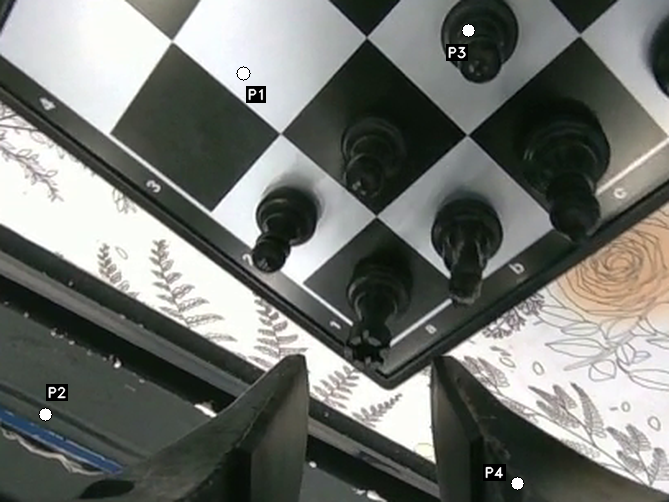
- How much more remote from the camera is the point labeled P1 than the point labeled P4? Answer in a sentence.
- The point labeled P1 sits 7.7 cm further back.
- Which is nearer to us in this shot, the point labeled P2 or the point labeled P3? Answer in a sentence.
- The point labeled P3 is nearer the lens.
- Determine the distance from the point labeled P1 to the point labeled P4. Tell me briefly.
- Looks like 11.1 cm.
